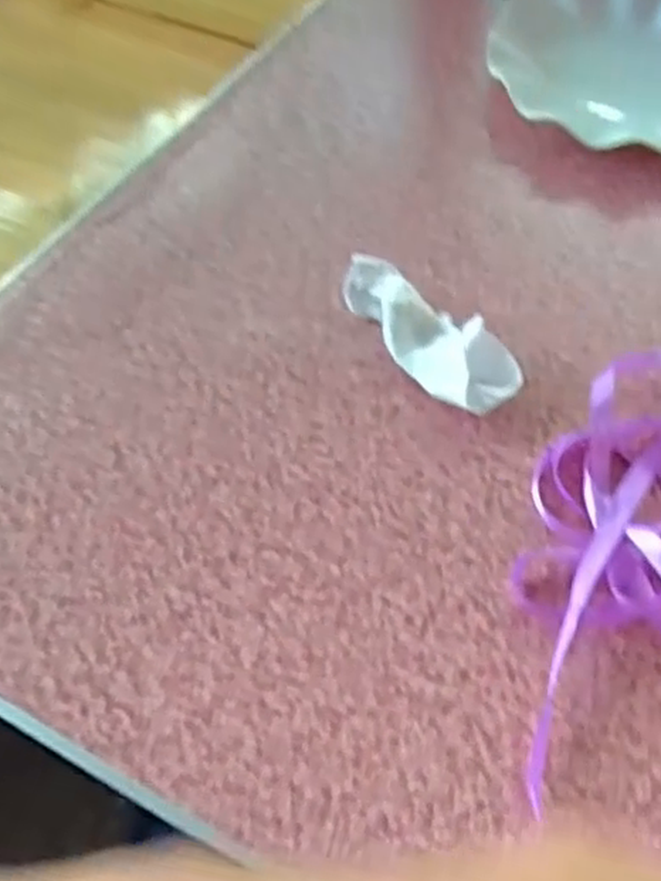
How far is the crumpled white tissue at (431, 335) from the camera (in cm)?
41.5
